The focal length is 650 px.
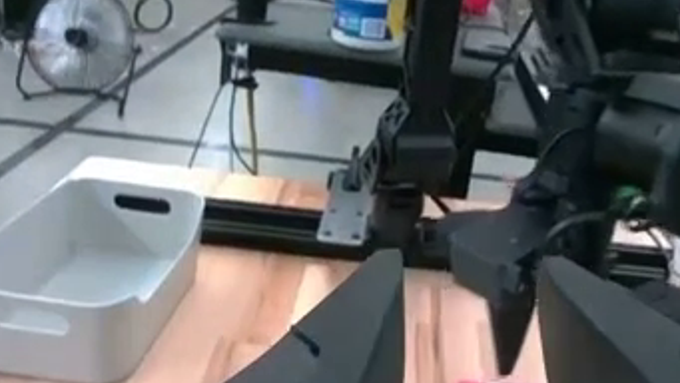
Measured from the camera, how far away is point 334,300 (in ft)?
0.29

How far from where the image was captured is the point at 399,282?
0.10 meters

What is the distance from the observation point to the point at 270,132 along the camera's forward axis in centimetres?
306.8

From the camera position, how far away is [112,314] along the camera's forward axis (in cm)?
49.2

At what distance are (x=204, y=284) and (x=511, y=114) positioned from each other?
56.7 cm

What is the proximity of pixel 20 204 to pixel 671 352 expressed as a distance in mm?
2621

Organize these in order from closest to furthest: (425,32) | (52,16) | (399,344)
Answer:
1. (399,344)
2. (425,32)
3. (52,16)

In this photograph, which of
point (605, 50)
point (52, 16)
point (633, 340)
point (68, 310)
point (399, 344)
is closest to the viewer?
point (633, 340)

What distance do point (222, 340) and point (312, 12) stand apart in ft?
2.21

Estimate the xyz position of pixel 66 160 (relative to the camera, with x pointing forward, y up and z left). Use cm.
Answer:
(274.5, 12.8, 108.7)

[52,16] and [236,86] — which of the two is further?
[52,16]

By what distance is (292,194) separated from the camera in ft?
2.71

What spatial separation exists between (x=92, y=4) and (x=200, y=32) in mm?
1458

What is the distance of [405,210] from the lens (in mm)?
691

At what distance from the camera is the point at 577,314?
0.08 m

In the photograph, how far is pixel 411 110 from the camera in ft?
2.03

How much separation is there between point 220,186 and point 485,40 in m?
0.51

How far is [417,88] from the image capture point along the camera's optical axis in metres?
0.61

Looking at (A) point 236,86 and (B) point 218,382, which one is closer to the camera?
(B) point 218,382

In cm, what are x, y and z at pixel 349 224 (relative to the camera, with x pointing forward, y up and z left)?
(73.1, -3.6, -1.3)

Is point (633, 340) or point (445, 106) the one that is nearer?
point (633, 340)

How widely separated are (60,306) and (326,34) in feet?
2.08

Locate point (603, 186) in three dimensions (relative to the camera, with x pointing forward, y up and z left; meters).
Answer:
(0.358, 0.003, -0.152)
